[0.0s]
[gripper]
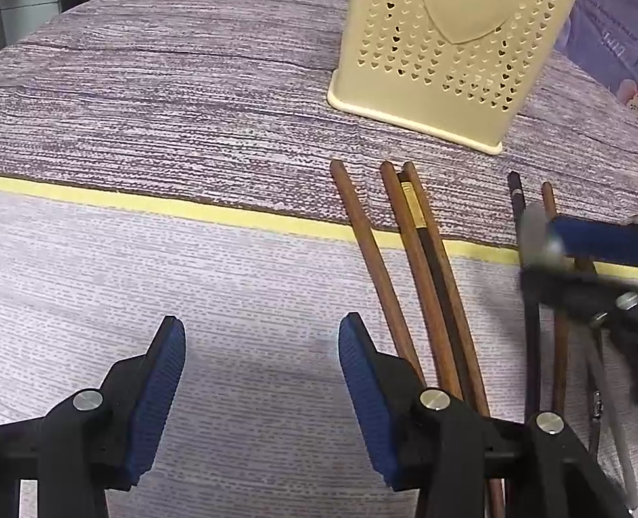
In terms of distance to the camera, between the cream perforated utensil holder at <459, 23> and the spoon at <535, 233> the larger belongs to the cream perforated utensil holder.
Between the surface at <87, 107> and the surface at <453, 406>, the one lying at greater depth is the surface at <87, 107>.
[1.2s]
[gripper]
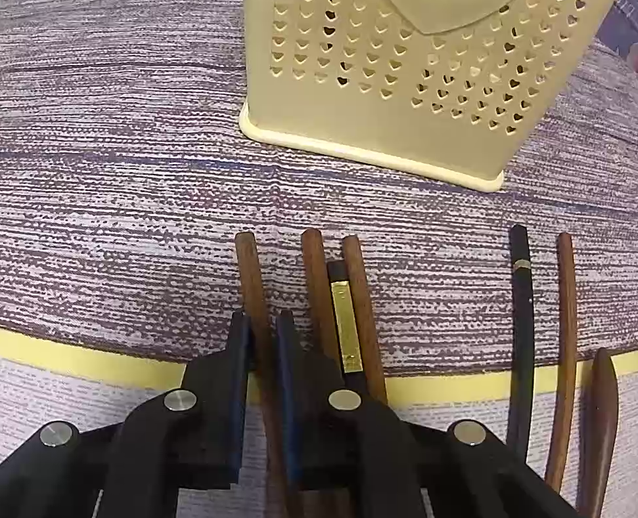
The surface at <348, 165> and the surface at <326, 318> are 76 mm apart.
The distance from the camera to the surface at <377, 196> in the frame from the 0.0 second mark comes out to 215 mm.
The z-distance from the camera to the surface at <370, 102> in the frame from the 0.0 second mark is 255 mm.
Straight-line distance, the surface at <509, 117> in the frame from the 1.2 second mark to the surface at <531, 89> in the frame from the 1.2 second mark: 16 mm.
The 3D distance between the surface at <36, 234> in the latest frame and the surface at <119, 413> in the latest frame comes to 81 mm.
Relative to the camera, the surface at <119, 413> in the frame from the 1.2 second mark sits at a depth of 109 mm.
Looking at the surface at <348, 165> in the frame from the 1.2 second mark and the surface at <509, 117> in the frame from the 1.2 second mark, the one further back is the surface at <348, 165> in the frame from the 1.2 second mark.
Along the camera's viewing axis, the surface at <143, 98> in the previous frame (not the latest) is 232 mm out.
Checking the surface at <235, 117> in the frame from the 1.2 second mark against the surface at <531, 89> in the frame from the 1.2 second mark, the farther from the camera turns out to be the surface at <235, 117> in the frame from the 1.2 second mark.
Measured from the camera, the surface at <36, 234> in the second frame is 132 mm away.
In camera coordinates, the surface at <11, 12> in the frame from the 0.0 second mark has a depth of 593 mm.
